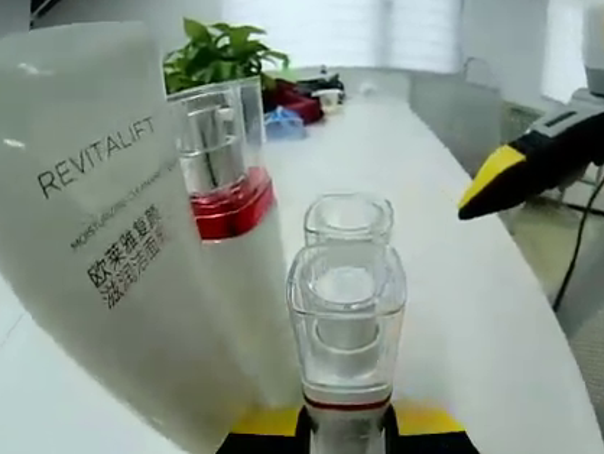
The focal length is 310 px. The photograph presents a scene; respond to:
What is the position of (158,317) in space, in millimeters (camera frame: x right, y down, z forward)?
(-31, 18, 58)

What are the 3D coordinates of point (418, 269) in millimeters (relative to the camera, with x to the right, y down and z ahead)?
(103, 36, 257)

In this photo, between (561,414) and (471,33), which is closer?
(561,414)

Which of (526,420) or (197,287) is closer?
(197,287)

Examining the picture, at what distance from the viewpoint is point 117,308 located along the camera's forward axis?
0.154 ft

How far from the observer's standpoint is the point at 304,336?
0.243ft

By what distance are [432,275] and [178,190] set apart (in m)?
0.23

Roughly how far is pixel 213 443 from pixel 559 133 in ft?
0.69

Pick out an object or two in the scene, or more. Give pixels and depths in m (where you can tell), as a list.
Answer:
- white REVITALIFT tube (100, 217): 0.045 m
- potted plant (224, 52): 0.738 m
- tall red-banded bottle (224, 158): 0.097 m
- white table (19, 425)

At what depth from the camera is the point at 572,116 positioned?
115 mm

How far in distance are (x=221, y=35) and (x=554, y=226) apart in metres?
2.50

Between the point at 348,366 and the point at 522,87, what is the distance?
2449mm

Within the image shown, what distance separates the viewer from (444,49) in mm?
1680

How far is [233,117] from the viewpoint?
0.311 ft

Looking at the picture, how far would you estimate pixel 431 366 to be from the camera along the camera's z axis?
170 mm

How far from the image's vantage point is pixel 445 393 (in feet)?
0.49

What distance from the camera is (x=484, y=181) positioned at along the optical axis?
0.13 meters

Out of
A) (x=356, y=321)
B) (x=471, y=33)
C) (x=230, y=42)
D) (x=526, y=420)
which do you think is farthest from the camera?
(x=471, y=33)
